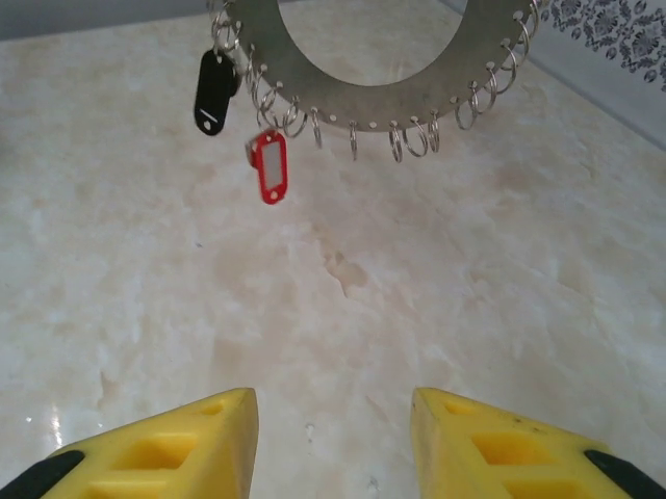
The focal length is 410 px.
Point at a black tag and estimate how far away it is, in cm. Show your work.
Position in the image: (213, 92)
Opposite edges: (211, 136), (223, 55)
Apparent span = sqrt((223 - 211)^2 + (136 - 55)^2) = 82 px
Real span: about 4.6 cm
Distance from the camera = focal length * real span / apparent span = 410 * 4.6 / 82 = 23.0 cm
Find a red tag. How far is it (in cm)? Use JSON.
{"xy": [271, 166], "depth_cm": 24.8}
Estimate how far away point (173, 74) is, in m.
0.509
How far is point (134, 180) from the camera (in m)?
0.391
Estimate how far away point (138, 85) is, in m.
0.490
